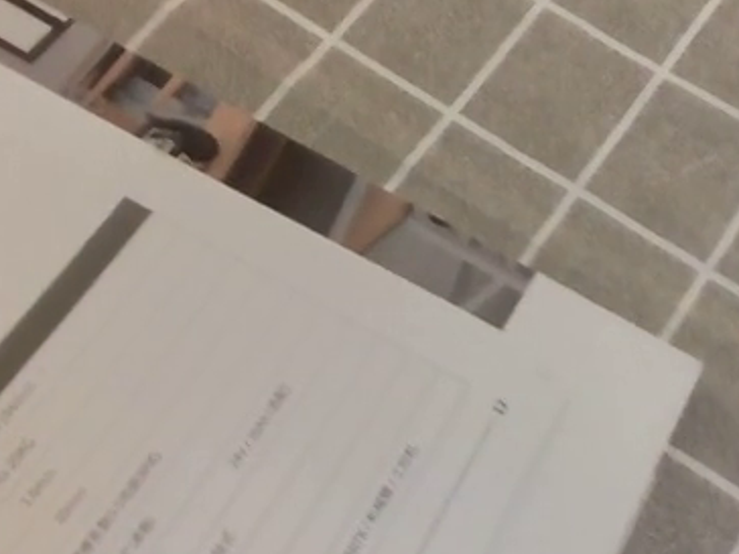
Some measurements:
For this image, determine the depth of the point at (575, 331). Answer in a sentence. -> Looking through the camera, the point at (575, 331) is about 29.1 cm away.
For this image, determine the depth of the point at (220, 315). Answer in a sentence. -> Looking through the camera, the point at (220, 315) is about 28.2 cm away.
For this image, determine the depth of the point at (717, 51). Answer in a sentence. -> Looking through the camera, the point at (717, 51) is about 34.6 cm away.
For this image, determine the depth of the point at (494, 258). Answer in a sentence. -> Looking through the camera, the point at (494, 258) is about 30.7 cm away.
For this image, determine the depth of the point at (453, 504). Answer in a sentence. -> Looking through the camera, the point at (453, 504) is about 26.3 cm away.
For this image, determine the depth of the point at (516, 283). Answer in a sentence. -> Looking through the camera, the point at (516, 283) is about 30.3 cm away.
